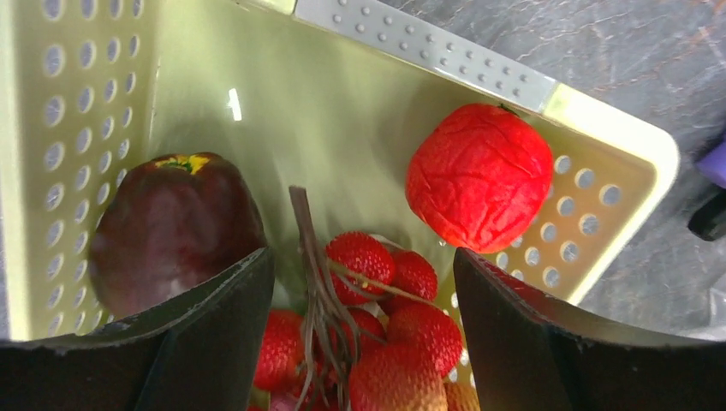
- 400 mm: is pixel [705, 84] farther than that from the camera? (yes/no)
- No
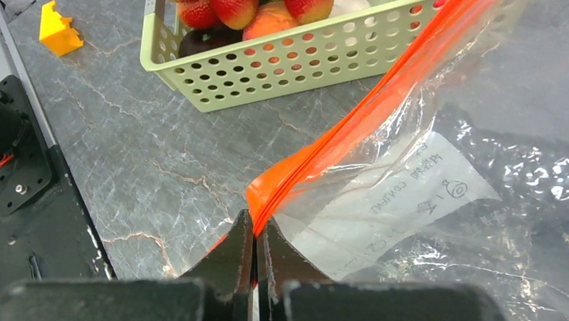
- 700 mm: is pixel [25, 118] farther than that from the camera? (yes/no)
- No
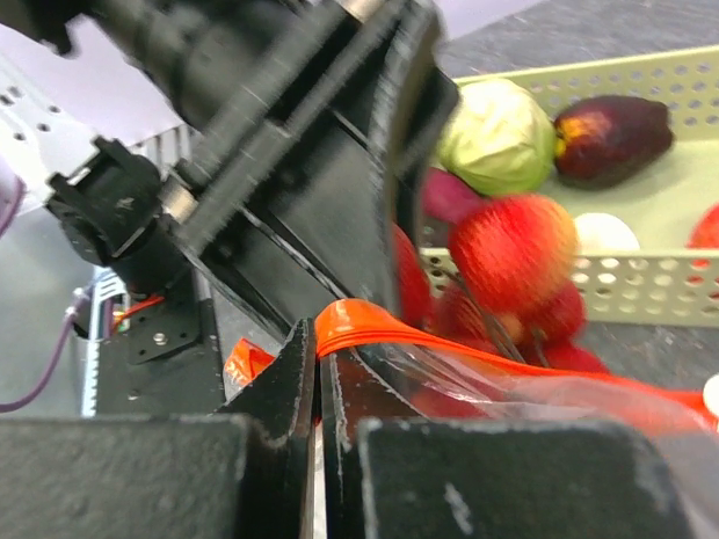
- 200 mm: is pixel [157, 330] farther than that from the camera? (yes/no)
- Yes
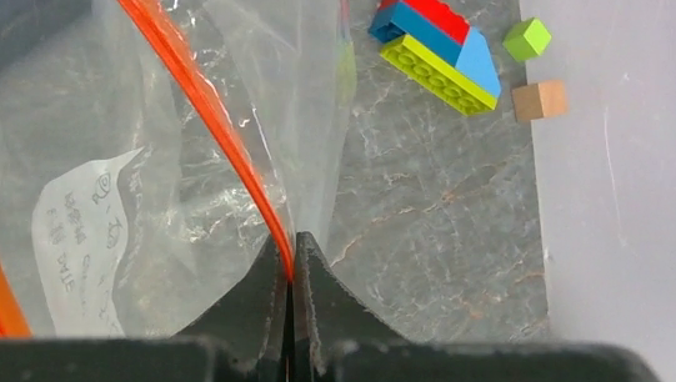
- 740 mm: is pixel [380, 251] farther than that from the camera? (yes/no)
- No
